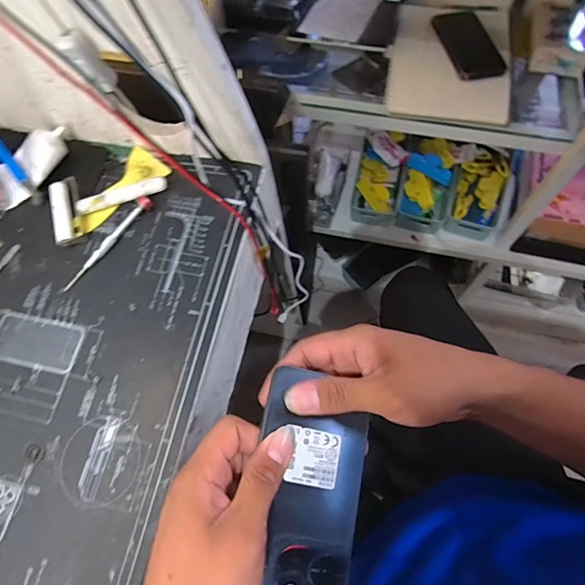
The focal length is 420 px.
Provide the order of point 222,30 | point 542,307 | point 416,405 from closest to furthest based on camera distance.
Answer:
point 416,405 → point 222,30 → point 542,307

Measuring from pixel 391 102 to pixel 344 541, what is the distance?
62.0 cm

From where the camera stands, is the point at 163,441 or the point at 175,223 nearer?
the point at 163,441

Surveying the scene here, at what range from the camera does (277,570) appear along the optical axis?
0.265 m

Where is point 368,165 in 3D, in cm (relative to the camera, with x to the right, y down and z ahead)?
(17.1, -28.5, 95.3)

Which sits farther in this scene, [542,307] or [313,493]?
[542,307]

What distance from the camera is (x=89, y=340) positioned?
1.351 ft

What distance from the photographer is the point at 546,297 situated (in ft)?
3.588

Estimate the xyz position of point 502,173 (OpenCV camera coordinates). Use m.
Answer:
(0.450, -0.254, 0.905)

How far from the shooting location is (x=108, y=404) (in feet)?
1.278

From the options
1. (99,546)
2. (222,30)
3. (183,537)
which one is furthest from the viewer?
(222,30)

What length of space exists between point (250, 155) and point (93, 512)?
0.363 m

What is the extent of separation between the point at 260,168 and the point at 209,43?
0.144 metres

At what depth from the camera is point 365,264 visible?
1.140 m

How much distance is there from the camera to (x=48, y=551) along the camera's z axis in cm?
35.1

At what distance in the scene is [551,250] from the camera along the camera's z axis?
913mm

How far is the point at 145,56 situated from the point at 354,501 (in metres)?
0.388

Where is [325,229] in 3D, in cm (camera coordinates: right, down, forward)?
(7.4, -14.5, 96.9)

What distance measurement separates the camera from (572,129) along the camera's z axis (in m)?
0.665

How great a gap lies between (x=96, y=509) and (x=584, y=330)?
1.235m

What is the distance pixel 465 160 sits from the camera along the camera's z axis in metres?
0.907

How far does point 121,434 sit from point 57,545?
3.77 inches

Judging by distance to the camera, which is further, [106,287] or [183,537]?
[106,287]
